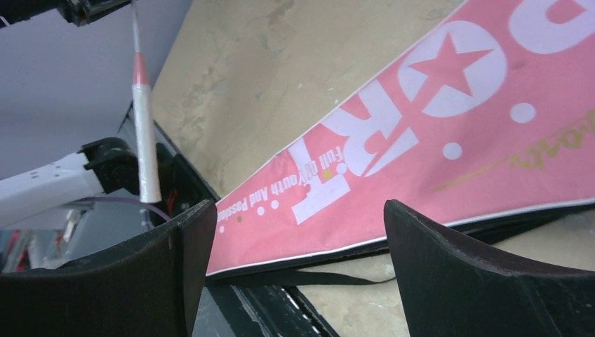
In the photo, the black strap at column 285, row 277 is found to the left of the gripper.
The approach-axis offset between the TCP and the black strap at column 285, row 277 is 6.3 cm.
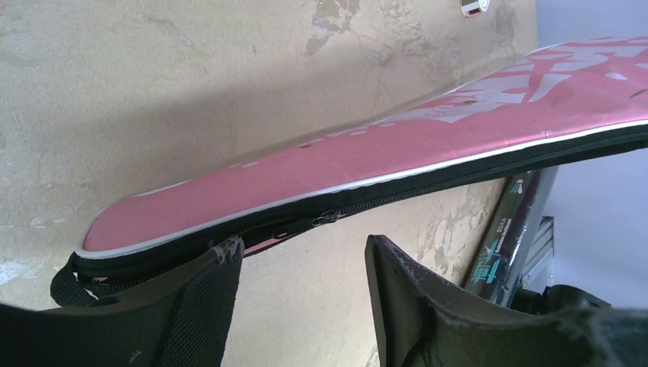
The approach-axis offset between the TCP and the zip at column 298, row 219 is 1.6 cm.
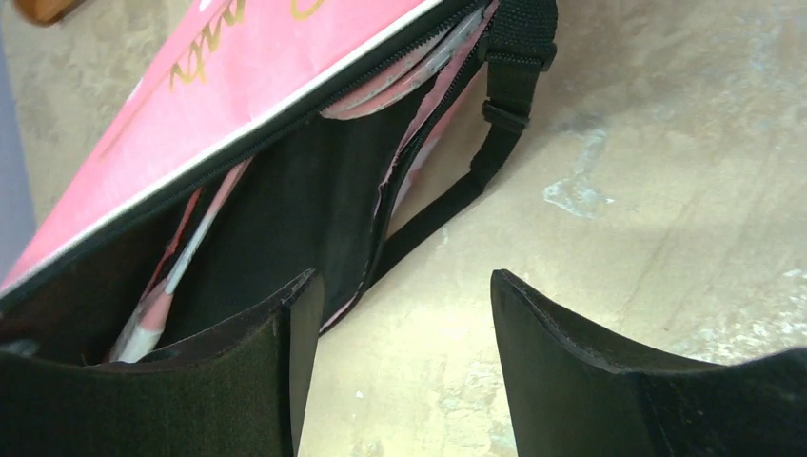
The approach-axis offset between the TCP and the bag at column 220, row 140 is 4.6 cm.
